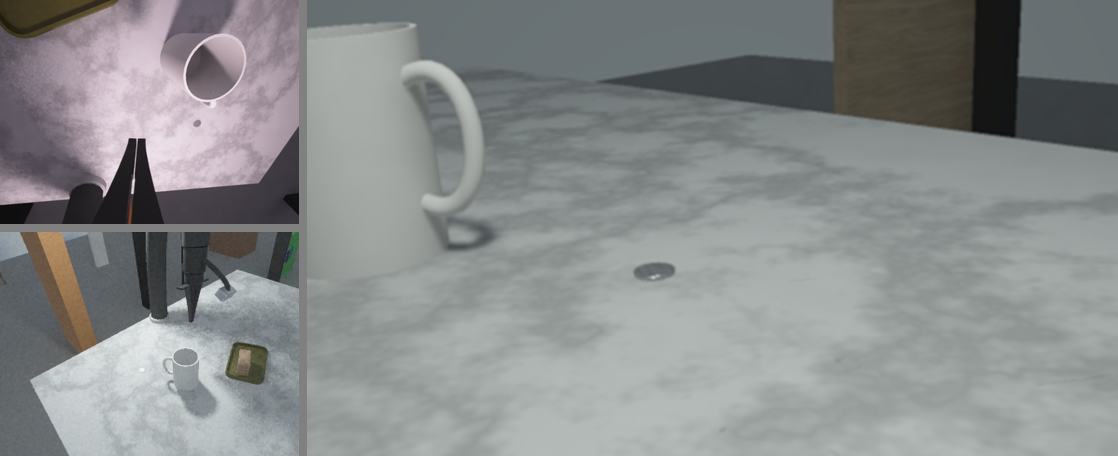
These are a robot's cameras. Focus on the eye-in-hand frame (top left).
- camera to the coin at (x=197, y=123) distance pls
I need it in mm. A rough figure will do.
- About 360 mm
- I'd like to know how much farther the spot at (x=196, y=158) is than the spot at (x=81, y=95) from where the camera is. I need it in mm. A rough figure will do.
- About 142 mm
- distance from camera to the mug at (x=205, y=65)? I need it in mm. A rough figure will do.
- About 268 mm
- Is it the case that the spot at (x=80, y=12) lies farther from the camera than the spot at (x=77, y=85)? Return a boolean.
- False
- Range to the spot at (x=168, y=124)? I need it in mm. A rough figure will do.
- About 348 mm
